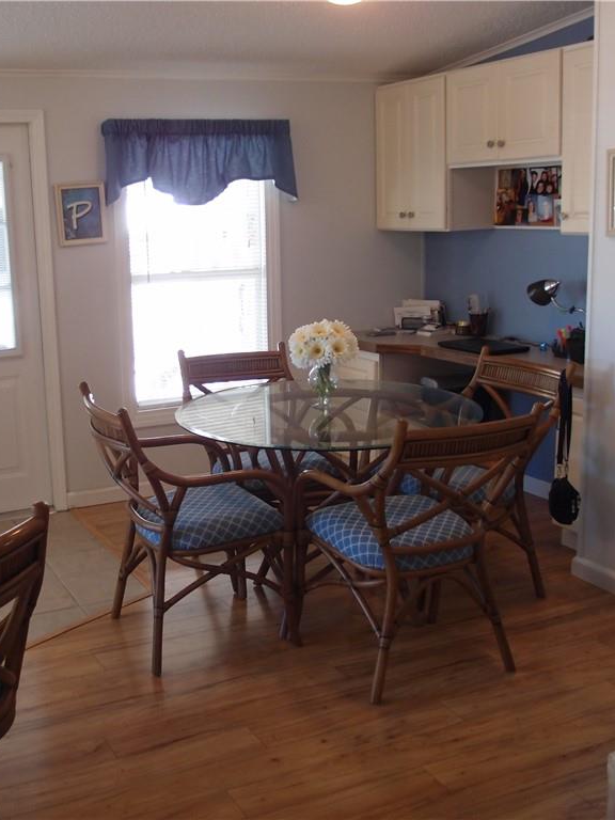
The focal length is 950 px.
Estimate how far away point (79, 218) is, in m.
4.767
